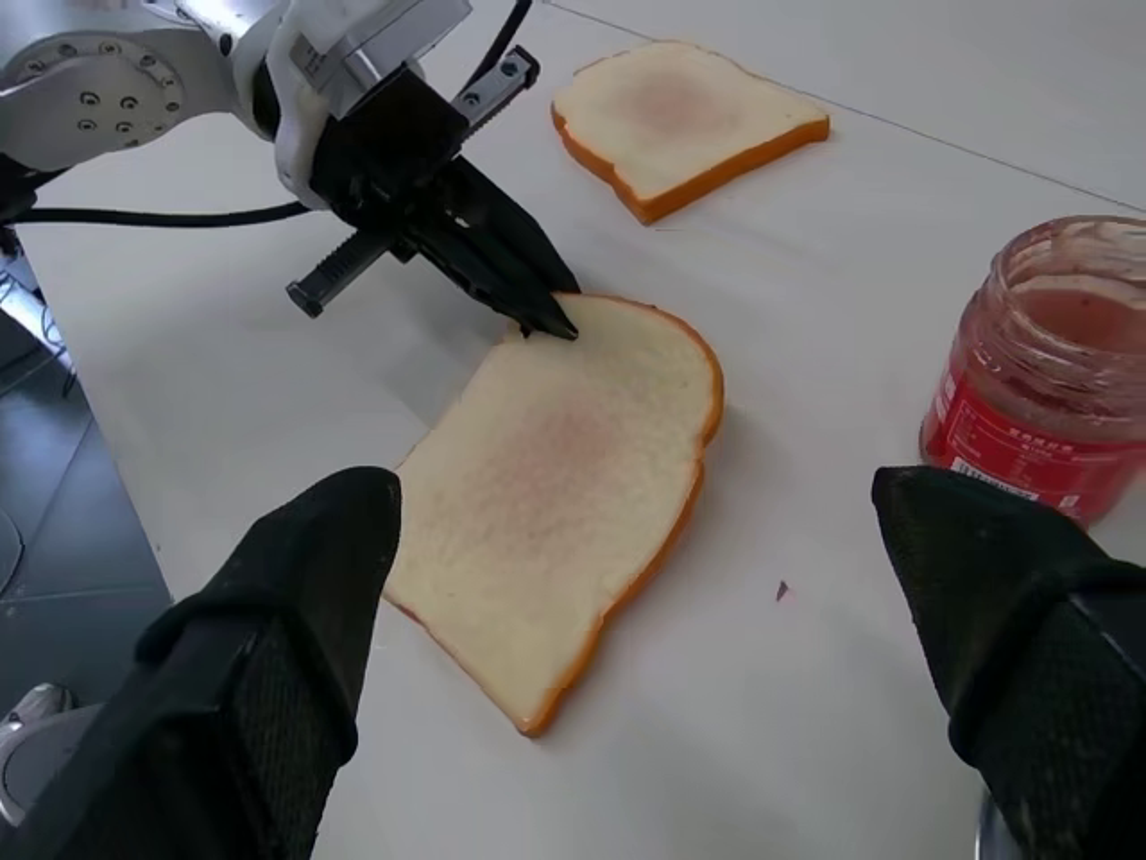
For a two-finger grasp, how wide is the top bread slice near x=550, y=488 in millimeters? -> ~144 millimeters.
